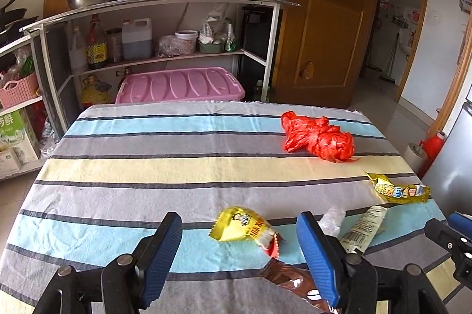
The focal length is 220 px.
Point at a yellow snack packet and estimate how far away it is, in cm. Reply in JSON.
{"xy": [238, 223], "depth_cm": 18.3}
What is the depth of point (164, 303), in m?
0.137
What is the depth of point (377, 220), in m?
0.198
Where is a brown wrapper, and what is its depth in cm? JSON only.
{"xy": [296, 280], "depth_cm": 15.0}
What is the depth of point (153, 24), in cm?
98.0
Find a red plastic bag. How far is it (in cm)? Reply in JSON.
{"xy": [322, 138], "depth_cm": 26.8}
